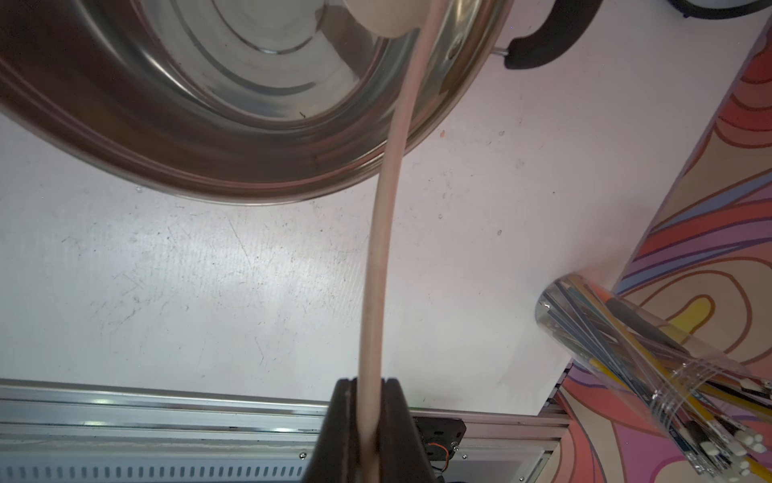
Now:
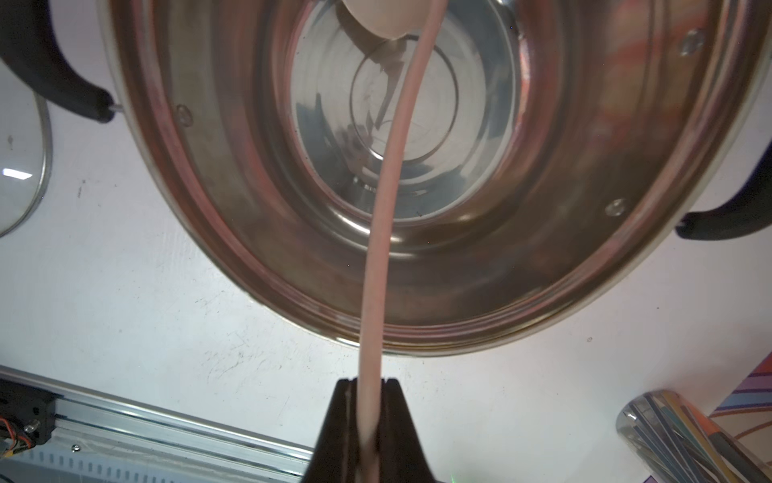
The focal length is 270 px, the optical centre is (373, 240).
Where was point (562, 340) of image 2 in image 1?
[476, 237]
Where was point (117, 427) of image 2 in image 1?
out of view
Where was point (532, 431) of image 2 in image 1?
[462, 336]
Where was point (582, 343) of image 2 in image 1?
[494, 238]
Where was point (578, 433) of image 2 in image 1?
[504, 330]
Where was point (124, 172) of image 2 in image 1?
out of view
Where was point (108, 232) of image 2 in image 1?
out of view
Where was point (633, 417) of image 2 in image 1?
[548, 305]
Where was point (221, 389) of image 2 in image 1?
[120, 345]
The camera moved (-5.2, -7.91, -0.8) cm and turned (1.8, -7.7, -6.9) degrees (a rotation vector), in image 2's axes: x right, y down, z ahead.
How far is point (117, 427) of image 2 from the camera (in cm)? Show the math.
Same point in image 1: out of view, so can't triangulate
Estimated depth: about 31.9 cm
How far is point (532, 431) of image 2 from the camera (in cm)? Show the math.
Same point in image 1: (462, 336)
Lens distortion: small, but non-square pixels can throw off triangulation
Estimated depth: about 33.4 cm
